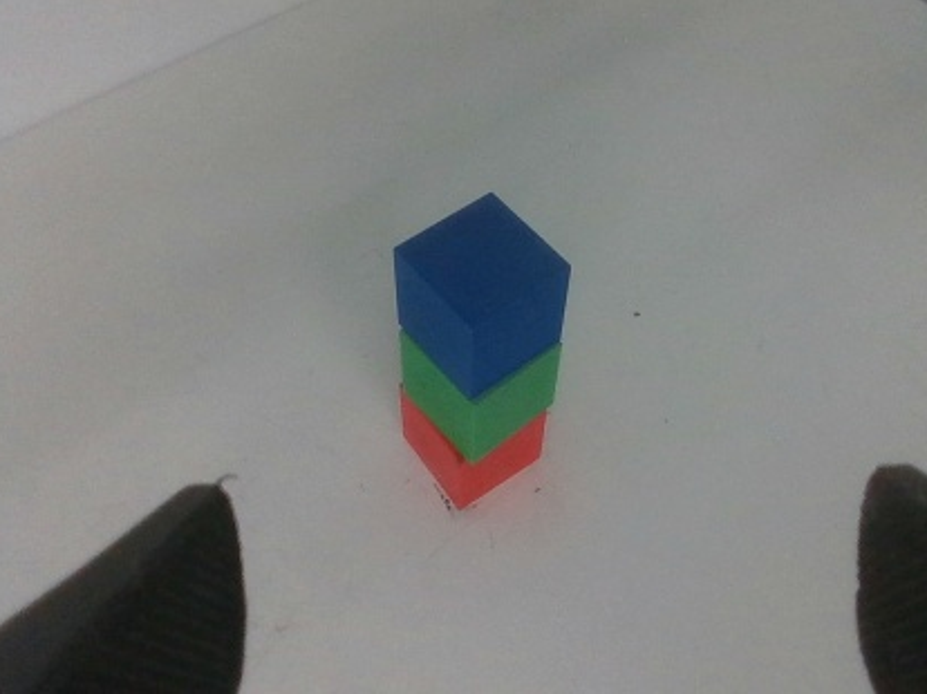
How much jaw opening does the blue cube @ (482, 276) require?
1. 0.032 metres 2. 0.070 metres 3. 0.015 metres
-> 2
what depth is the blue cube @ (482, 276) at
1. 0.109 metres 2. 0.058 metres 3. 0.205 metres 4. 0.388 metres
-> 4
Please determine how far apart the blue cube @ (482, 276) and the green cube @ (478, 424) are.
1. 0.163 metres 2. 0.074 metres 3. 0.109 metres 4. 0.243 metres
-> 2
